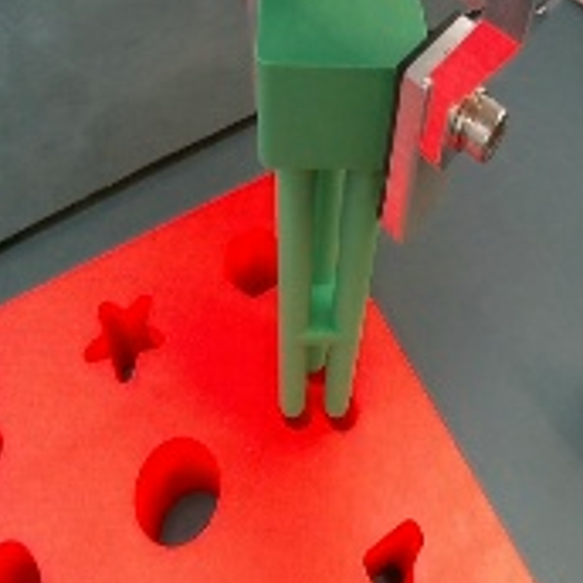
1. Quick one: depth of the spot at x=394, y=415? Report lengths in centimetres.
~24.0 cm
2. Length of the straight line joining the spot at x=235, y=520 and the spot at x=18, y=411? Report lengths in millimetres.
~105 mm
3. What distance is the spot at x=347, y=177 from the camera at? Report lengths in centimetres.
~15.2 cm
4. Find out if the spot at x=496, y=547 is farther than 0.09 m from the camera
yep
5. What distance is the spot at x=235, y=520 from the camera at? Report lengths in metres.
~0.220 m
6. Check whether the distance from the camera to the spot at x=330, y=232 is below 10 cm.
nope
